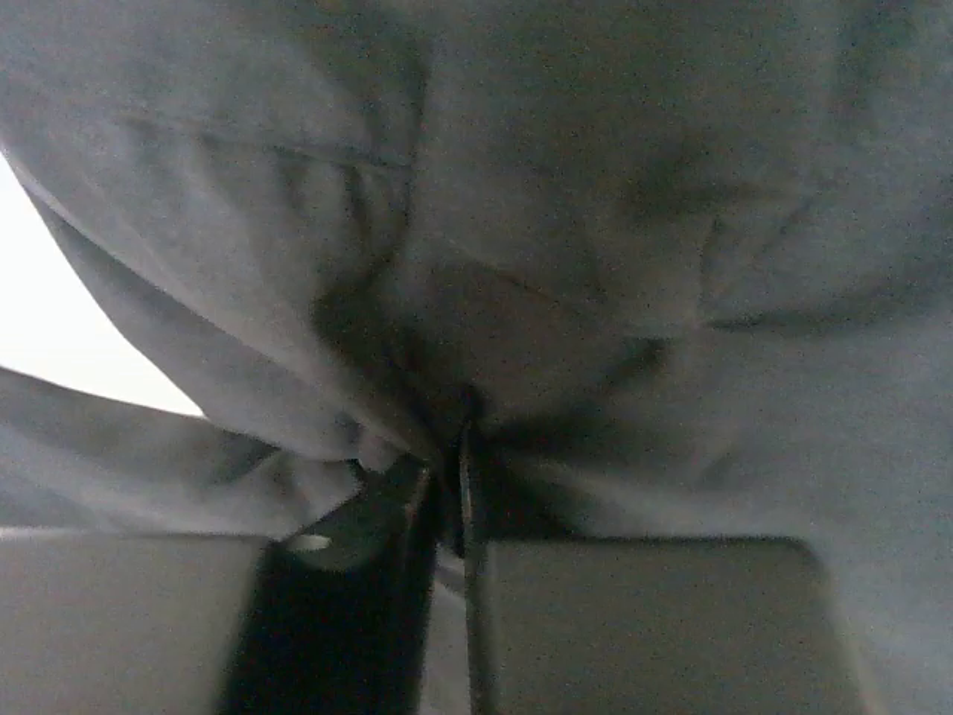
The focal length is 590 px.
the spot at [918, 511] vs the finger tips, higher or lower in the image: lower
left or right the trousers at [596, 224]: right
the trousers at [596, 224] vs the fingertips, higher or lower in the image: higher
